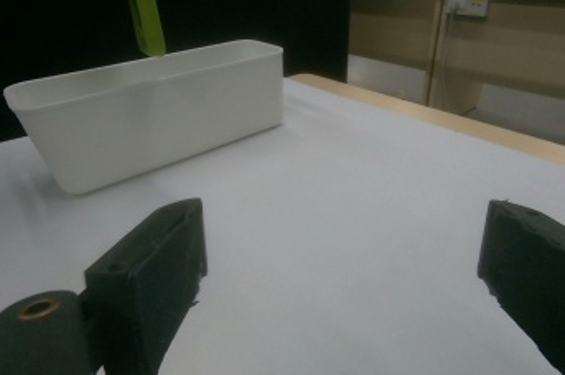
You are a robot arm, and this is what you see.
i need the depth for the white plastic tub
around 33.7 cm

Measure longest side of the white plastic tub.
around 25.3 cm

